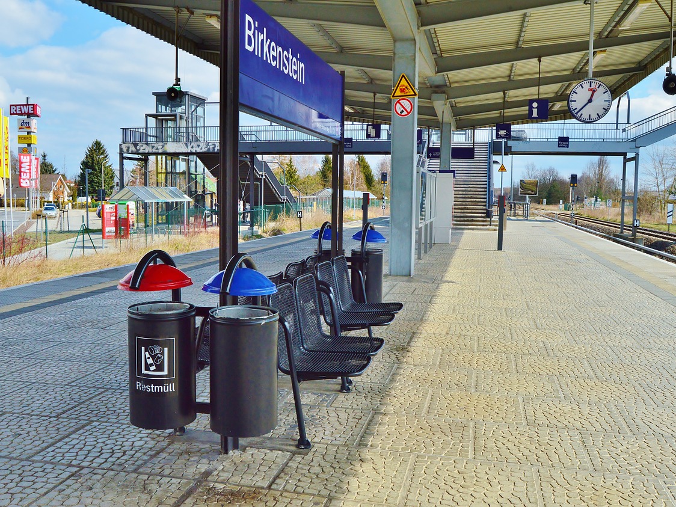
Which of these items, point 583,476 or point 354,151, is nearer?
point 583,476

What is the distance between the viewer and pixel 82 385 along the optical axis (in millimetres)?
5266

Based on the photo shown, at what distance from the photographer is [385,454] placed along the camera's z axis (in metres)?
3.93

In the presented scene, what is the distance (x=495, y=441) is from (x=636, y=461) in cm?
82

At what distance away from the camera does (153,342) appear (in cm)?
359

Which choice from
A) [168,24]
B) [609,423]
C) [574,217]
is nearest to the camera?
[609,423]

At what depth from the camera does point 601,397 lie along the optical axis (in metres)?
5.12

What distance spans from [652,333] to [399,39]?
6.89 meters

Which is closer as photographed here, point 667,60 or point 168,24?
point 168,24

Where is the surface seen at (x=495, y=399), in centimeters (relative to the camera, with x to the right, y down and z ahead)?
(122, 112, 503)

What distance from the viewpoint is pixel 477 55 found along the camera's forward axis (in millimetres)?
15389

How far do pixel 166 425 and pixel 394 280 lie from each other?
8411 millimetres

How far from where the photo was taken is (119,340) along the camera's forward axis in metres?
6.91

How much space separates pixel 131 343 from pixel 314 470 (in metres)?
1.26

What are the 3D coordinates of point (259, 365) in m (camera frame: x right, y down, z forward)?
(-0.44, 0.62, 3.60)

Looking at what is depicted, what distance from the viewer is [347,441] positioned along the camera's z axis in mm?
4129

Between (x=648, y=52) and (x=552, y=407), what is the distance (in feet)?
47.5

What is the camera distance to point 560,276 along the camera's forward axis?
41.6ft

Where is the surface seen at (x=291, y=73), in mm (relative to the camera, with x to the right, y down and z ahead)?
(-410, -1603, 5796)

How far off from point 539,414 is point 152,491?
2.75 metres

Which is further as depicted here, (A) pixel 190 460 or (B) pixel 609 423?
(B) pixel 609 423

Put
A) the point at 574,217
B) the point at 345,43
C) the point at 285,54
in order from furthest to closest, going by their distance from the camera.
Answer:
the point at 574,217, the point at 345,43, the point at 285,54

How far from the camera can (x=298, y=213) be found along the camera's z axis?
27591mm
